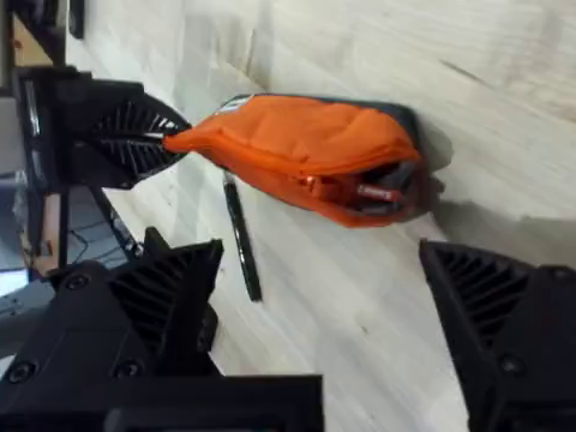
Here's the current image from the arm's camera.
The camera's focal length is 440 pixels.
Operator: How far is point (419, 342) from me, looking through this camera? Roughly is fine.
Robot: 12 inches
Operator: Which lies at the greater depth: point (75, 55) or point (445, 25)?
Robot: point (75, 55)
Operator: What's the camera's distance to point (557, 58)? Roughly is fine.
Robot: 9 inches
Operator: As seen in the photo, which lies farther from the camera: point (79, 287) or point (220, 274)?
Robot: point (220, 274)
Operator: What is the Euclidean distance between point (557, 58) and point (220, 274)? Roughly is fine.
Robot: 16 inches
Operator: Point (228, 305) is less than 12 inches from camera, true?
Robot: no
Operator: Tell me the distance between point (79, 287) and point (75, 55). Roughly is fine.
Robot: 33 inches
